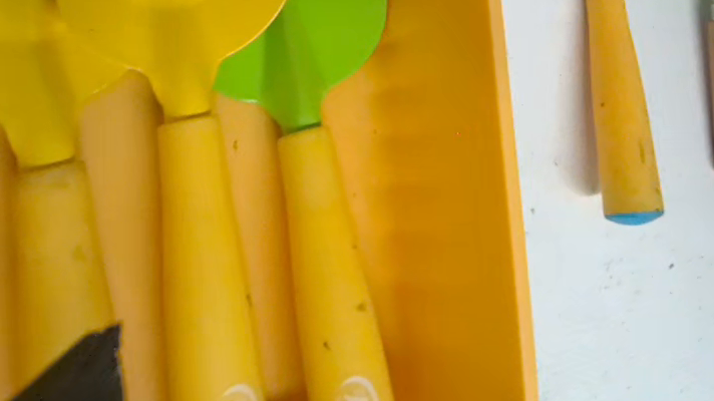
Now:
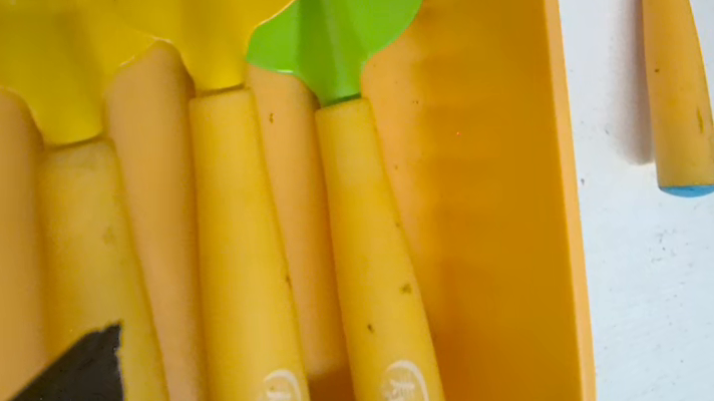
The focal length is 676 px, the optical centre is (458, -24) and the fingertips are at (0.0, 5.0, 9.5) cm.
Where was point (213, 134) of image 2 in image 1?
[180, 159]
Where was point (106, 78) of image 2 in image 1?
[80, 104]
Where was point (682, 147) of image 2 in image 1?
[624, 176]
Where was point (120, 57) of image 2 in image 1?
[94, 85]
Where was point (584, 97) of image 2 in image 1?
[532, 129]
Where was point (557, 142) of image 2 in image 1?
[503, 169]
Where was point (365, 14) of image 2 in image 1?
[326, 48]
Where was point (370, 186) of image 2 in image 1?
[329, 210]
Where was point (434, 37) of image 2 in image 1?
[391, 70]
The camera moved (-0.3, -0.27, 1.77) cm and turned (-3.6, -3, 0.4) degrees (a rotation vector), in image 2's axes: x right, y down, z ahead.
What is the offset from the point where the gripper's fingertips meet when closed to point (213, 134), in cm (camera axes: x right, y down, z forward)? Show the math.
Same point in image 1: (180, 159)
Lens distortion: small, but non-square pixels can throw off triangulation
Estimated depth: about 18.0 cm
Right of the camera: about -6.5 cm
Down from the camera: about 4.0 cm
From the fingertips = (right, down, depth) - fingertips = (-6.5, 4.0, 18.0) - (0.0, 5.0, 9.5) = (-6.5, -1.0, 8.5) cm
Would the fingertips close on that exact spot? no
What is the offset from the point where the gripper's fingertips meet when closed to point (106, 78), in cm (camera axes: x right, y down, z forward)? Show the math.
Same point in image 1: (80, 104)
Lens distortion: small
With the camera's turn undone = (80, 104) rotated by (3.6, 3, -0.4) degrees = (129, 60)
Disparity in x = 129 - 106 = 23 px
Pixels from centre = 129 - 458 = -329 px
Depth = (focal length * move right - pixels from centre * move ahead) / disparity = (676 * (-0.3) - (-329) * 1.77) / 23 = (-202.8 - (-582.33)) / 23 = 379.53 / 23 = 16.5 cm
Right of the camera = (x - centre x) * depth / focal length = (106 - 458) * 16.5 / 676 = -8.6 cm
Down from the camera = (y - centre y) * depth / focal length = (78 - (-24)) * 16.5 / 676 = 2.5 cm
From the fingertips = (right, down, depth) - fingertips = (-8.6, 2.5, 16.5) - (0.0, 5.0, 9.5) = (-8.6, -2.5, 7.0) cm
Would the fingertips close on that exact spot? no
